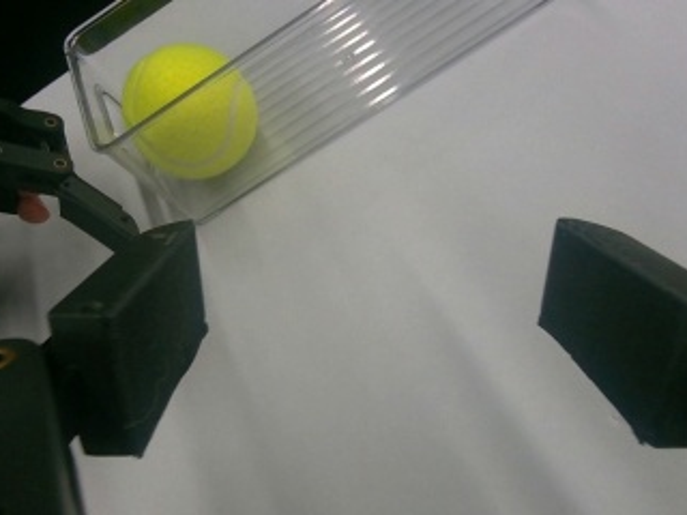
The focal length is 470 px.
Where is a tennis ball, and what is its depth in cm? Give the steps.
Location: (194, 140)
Edges: (159, 48), (221, 173)
Span in the image = √((221 - 159)² + (173 - 48)²) = 140 px
Real span ≈ 6.6 cm
Depth = focal length × real span / span in the image = 470 × 6.6 / 140 = 22.2 cm
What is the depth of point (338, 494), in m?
0.180
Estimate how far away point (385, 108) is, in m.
0.257
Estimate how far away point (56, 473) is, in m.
0.050
